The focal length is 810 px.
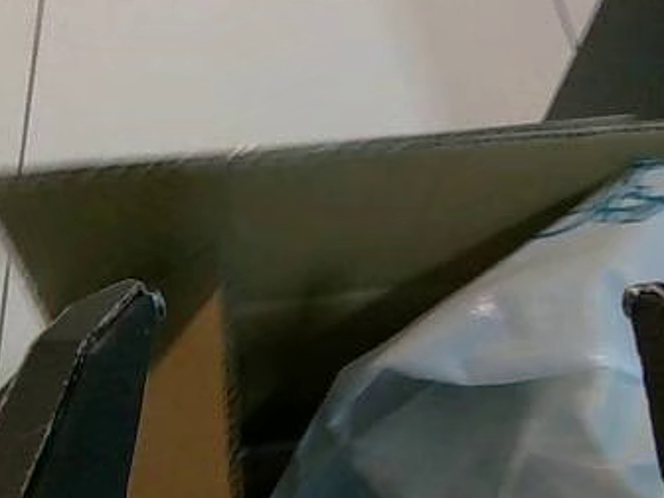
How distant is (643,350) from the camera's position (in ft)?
0.360

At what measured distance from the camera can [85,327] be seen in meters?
0.092

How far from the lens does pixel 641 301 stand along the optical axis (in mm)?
115

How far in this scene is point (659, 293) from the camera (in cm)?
11.1

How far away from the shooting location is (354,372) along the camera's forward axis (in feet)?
0.845

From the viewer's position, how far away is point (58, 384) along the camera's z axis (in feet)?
0.268

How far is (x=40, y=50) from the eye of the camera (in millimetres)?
865

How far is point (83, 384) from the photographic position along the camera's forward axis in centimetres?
8.3

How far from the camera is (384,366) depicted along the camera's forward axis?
0.795 feet
